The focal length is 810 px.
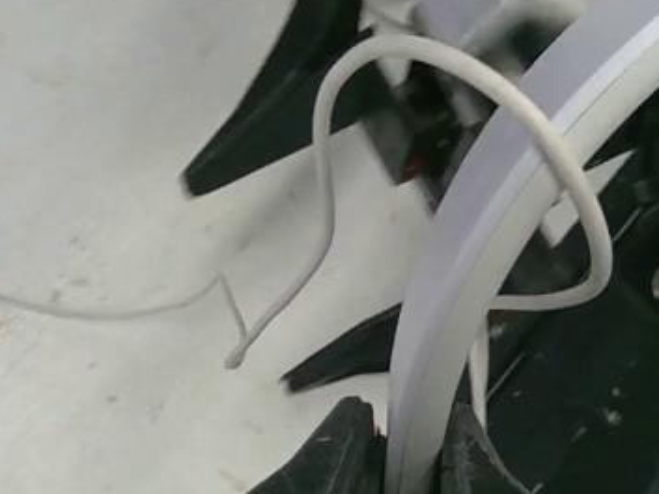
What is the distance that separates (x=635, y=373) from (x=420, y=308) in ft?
1.61

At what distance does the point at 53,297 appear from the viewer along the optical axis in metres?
0.49

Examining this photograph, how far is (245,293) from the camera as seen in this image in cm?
51.3

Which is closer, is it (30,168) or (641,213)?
(30,168)

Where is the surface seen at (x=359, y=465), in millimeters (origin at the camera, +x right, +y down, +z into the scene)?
(4, 29, 106)

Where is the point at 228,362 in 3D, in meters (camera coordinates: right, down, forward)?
(-0.060, 0.072, 0.505)

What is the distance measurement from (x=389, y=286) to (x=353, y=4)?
271 mm

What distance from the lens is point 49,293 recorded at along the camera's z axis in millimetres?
494

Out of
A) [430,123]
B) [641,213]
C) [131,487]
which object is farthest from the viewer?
[641,213]

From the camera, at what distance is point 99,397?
49.2 cm

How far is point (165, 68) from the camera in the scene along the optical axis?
52.0cm

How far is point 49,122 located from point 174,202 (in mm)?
83

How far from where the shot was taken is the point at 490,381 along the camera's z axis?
537mm

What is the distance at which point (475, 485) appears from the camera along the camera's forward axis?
0.10m

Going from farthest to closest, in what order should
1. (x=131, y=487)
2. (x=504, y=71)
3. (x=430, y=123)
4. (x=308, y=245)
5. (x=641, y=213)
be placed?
(x=641, y=213) → (x=308, y=245) → (x=131, y=487) → (x=430, y=123) → (x=504, y=71)

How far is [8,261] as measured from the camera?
49.1 centimetres

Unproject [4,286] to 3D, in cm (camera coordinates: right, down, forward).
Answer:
(-18.3, 2.4, 49.0)

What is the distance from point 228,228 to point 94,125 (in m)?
0.10

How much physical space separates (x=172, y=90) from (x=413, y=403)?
436 mm

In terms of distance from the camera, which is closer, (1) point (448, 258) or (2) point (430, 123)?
(1) point (448, 258)

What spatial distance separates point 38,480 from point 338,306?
0.20 metres

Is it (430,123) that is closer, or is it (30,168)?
(430,123)

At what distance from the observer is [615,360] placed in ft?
1.80
